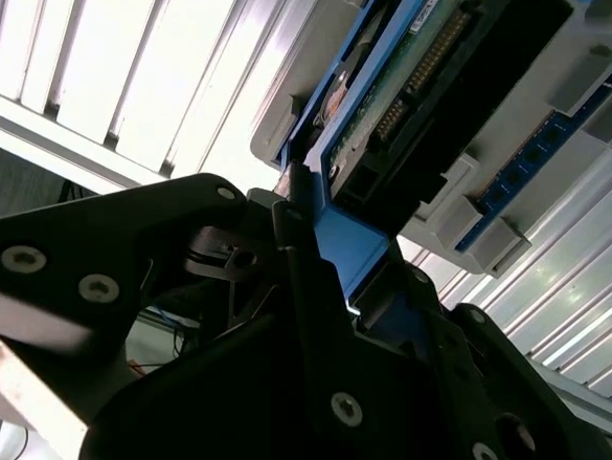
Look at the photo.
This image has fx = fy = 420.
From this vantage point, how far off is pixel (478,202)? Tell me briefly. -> From the lens, pixel (478,202) is about 28.2 cm away.
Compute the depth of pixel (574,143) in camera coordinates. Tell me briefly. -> The camera sees pixel (574,143) at a depth of 27.0 cm.
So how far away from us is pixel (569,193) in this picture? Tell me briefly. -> The camera is separated from pixel (569,193) by 29.5 cm.
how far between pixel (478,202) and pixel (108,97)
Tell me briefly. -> The 3D distance between pixel (478,202) and pixel (108,97) comes to 25.2 cm.
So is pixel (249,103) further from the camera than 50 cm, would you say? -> No
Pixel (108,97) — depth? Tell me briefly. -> Pixel (108,97) sits 25.9 cm from the camera.
